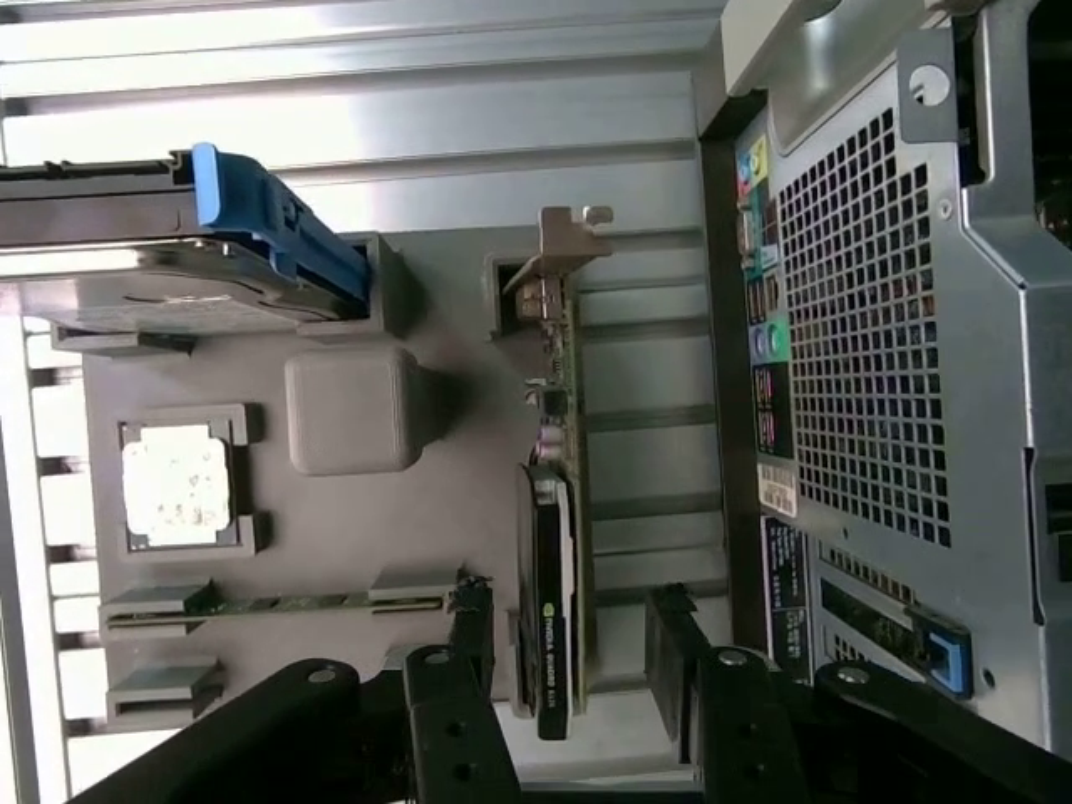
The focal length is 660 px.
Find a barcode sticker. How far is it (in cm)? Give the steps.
Pixel: (776, 481)
Edges: (777, 468), (777, 511)
Span in pixels = 511 - 468 = 43 px
Physical span ≈ 1.8 cm
Distance from the camera = focal length * physical span / span in pixels = 660 * 1.8 / 43 = 27.6 cm
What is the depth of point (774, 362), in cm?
25.2
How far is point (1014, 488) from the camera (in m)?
0.13
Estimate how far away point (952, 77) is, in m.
0.14
